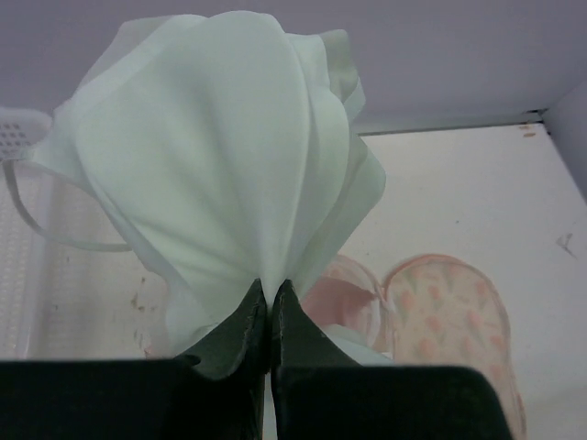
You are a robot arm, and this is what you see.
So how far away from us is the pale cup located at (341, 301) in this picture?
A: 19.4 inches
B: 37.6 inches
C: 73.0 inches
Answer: A
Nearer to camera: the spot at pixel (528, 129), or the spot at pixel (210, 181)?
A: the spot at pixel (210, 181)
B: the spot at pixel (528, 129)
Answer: A
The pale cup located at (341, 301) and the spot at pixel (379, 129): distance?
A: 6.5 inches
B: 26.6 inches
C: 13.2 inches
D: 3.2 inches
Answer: C
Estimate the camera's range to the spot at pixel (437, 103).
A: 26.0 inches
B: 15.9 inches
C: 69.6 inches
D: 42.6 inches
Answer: A
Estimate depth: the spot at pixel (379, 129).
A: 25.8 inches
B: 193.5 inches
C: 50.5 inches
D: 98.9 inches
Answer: A
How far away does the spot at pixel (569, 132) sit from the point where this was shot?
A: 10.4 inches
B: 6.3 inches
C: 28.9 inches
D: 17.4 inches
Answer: C
